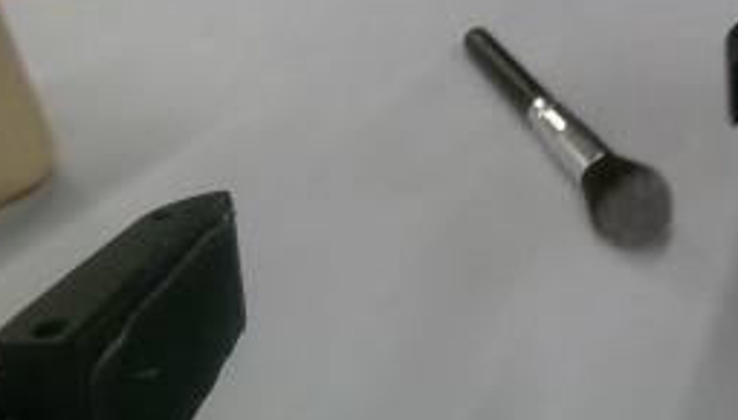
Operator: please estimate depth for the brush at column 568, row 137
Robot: 270 millimetres
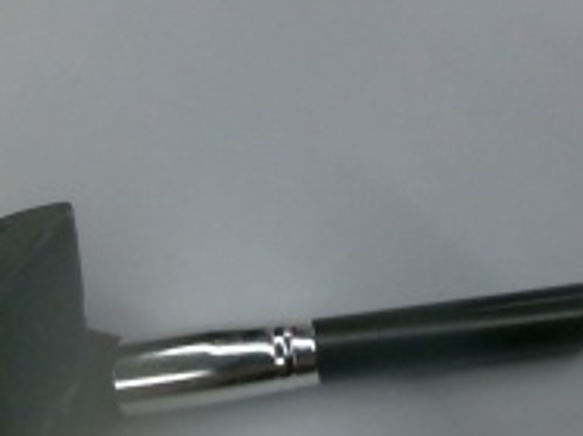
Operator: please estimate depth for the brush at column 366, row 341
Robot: 172 millimetres
